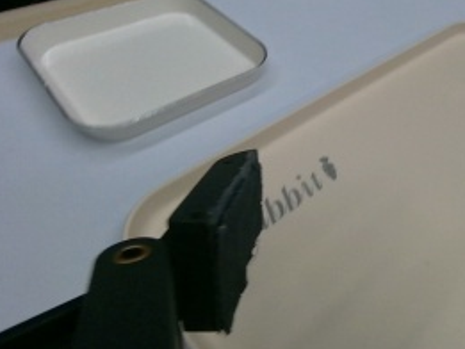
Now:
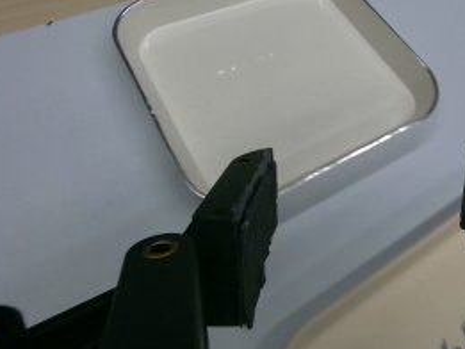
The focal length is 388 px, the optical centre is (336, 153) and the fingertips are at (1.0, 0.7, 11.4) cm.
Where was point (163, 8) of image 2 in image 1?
[59, 30]
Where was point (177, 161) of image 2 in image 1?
[66, 115]
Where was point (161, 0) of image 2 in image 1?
[57, 25]
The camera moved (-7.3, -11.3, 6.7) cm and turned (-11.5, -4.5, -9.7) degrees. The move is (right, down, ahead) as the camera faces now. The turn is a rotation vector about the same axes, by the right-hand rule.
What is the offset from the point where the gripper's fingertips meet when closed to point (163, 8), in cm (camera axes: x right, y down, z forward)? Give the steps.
Match in image 1: (59, 30)
Lens distortion: small
Without the rotation = (59, 30) rotated by (11.5, 4.5, 9.7) degrees = (110, -100)
Parallax in y = -100 - 8 = -108 px
Pixels from centre = -100 - 153 = -253 px
Depth = (focal length · move down - pixels from centre · move ahead) / parallax = (388 · (-11.3) - (-253) · 6.7) / (-108) = (-4384.4 - (-1695.1)) / (-108) = -2689.3 / (-108) = 24.9 cm
Right of the camera ≈ -11.2 cm
Down from the camera ≈ -9.4 cm
From the fingertips = (right, down, depth) - fingertips = (-11.2, -9.4, 24.9) - (1.0, 0.7, 11.4) = (-12.2, -10.1, 13.5) cm
Would the fingertips close on that exact spot? no
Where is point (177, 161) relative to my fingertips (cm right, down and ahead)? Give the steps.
Match in image 1: (66, 115)
Lens distortion: small
Without the rotation = (66, 115) rotated by (11.5, 4.5, 9.7) degrees = (113, -5)
Parallax in y = -5 - 161 = -166 px
Pixels from centre = -5 - 153 = -158 px
Depth = (focal length · move down - pixels from centre · move ahead) / parallax = (388 · (-11.3) - (-158) · 6.7) / (-166) = (-4384.4 - (-1058.6)) / (-166) = -3325.8 / (-166) = 20.0 cm
Right of the camera = (x - centre x) · depth / focal length = (177 - 336) · 20.0 / 388 = -8.2 cm
Down from the camera = (y - centre y) · depth / focal length = (161 - 153) · 20.0 / 388 = 0.4 cm
From the fingertips = (right, down, depth) - fingertips = (-8.2, 0.4, 20.0) - (1.0, 0.7, 11.4) = (-9.2, -0.3, 8.6) cm
Would the fingertips close on that exact spot? no
